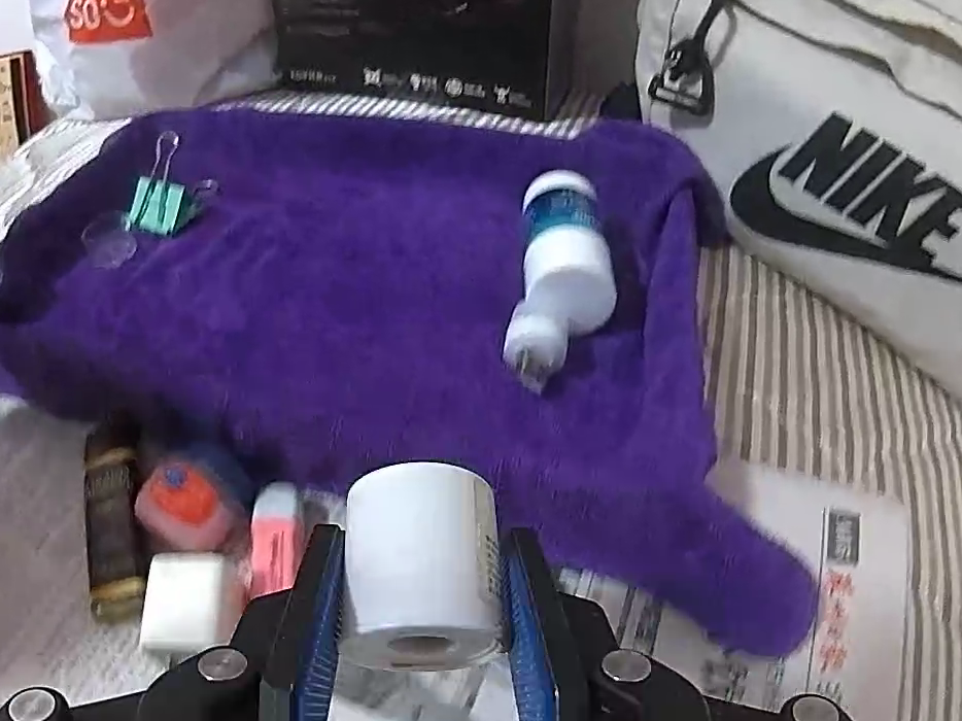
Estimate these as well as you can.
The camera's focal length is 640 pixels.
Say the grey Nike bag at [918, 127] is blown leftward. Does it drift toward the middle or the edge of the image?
the middle

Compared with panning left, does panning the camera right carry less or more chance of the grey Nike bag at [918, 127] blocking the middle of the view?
more

